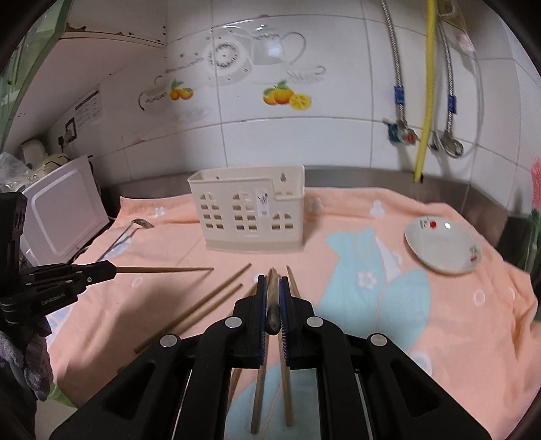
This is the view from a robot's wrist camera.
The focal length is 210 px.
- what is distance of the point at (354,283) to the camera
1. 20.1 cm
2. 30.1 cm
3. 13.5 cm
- 2
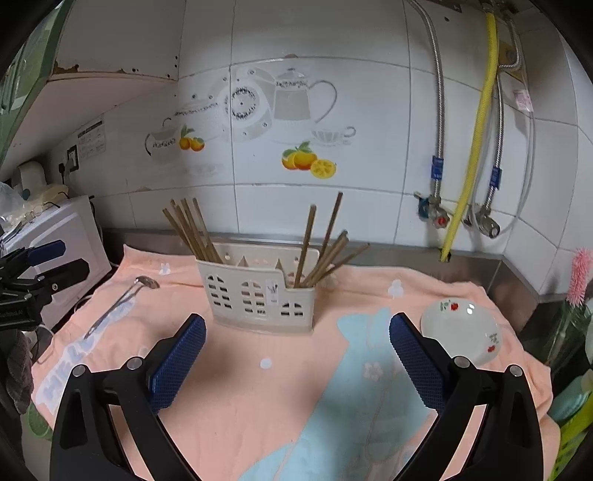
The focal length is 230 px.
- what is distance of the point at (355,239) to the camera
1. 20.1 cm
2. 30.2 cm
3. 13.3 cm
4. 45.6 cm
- 4
